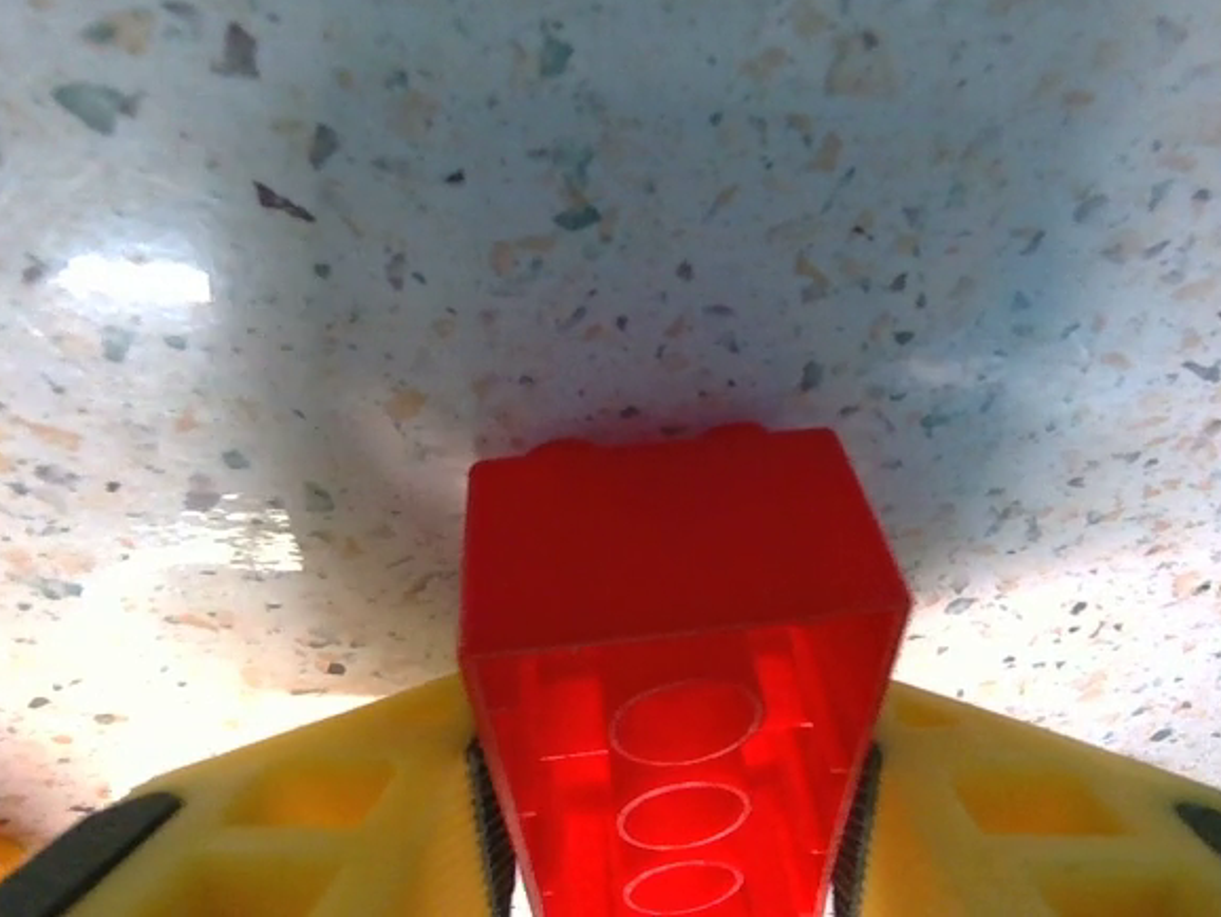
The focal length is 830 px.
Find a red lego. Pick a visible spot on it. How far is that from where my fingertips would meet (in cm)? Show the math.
Where the fingertips would meet: pixel (672, 710), depth: about 9.3 cm
Red lego: pixel (683, 615), depth: about 5.9 cm
Ahead = object depth - fingertip depth = 5.9 - 9.3 = -3.4 cm
Right of the fingertips: about 0.0 cm
Down from the fingertips: about -1.9 cm
Straight-line distance = sqrt(ahead^2 + right^2 + down^2) = sqrt((-3.4)^2 + 0.0^2 + (-1.9)^2) = 3.9 cm
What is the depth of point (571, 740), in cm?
7.1
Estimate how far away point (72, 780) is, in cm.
9.5
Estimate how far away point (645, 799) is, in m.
0.08
